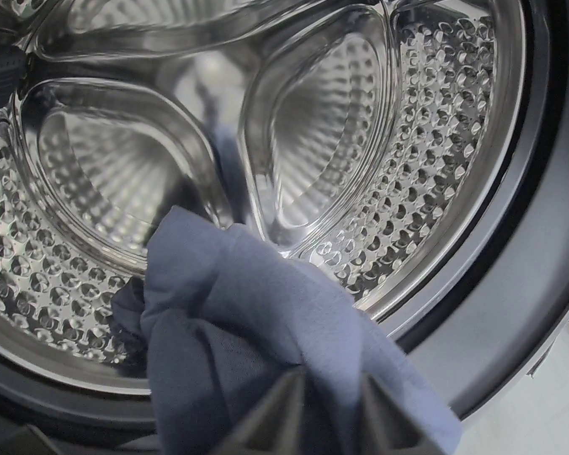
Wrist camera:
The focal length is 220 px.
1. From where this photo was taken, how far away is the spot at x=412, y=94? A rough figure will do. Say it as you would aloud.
two hundred forty-one millimetres
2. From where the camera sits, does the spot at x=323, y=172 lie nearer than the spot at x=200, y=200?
nope
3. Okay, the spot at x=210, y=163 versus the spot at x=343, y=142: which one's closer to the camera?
the spot at x=210, y=163
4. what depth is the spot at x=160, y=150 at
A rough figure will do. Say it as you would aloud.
two hundred thirty-two millimetres
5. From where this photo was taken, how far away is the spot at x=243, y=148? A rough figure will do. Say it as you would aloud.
two hundred forty-six millimetres
